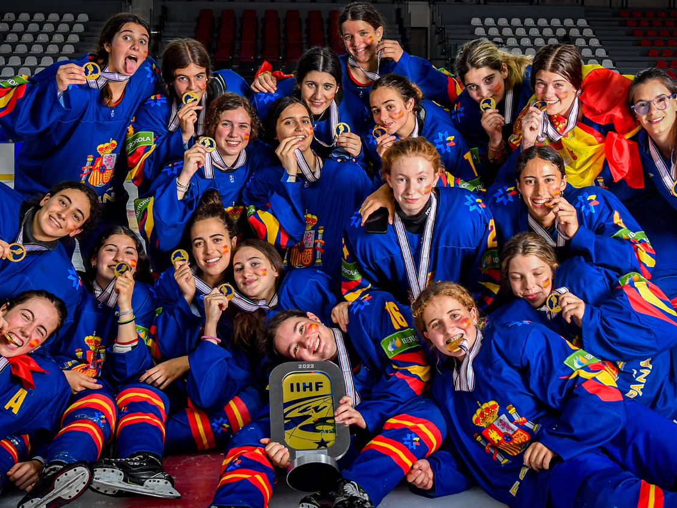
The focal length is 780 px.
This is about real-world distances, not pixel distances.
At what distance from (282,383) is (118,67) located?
2040 mm

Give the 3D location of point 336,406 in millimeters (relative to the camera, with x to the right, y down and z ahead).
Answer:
(-8, 552, 2804)

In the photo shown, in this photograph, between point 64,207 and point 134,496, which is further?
point 64,207

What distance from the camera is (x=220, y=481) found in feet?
8.52

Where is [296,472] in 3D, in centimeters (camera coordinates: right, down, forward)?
(-14, 74, 265)

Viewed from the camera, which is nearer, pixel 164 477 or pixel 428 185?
pixel 164 477

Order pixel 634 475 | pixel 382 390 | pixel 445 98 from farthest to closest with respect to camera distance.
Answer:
pixel 445 98, pixel 382 390, pixel 634 475

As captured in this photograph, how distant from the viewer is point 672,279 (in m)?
3.57

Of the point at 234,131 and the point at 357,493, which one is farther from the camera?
the point at 234,131

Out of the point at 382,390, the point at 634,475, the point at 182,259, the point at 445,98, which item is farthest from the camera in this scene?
the point at 445,98

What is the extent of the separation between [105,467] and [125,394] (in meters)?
0.56

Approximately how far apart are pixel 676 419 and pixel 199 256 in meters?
2.11

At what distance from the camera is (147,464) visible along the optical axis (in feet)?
8.92

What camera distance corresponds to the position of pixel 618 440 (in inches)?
99.0

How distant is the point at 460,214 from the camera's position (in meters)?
3.34

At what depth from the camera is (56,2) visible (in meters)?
19.9

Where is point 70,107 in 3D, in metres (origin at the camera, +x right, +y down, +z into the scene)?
(-1.36, -0.75, 3.99)

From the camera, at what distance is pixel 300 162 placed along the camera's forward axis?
386cm

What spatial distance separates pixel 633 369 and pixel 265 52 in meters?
16.1

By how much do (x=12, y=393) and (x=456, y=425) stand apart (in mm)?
1666

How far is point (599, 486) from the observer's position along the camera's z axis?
2.28 meters

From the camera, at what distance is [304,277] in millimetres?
3466

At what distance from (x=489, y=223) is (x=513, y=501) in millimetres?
1284
